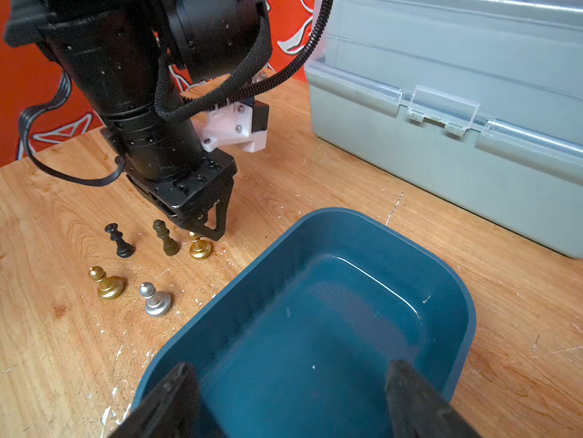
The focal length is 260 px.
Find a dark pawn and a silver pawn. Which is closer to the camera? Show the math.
Dark pawn: at (124, 249), depth: about 31.6 cm
Silver pawn: at (158, 298), depth: about 27.0 cm
Comparison: 27.0 < 31.6
Closer: silver pawn
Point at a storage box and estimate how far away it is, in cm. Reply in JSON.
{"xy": [506, 102], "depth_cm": 26.7}
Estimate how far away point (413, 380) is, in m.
0.081
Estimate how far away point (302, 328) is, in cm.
25.9
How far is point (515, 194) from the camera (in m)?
0.293
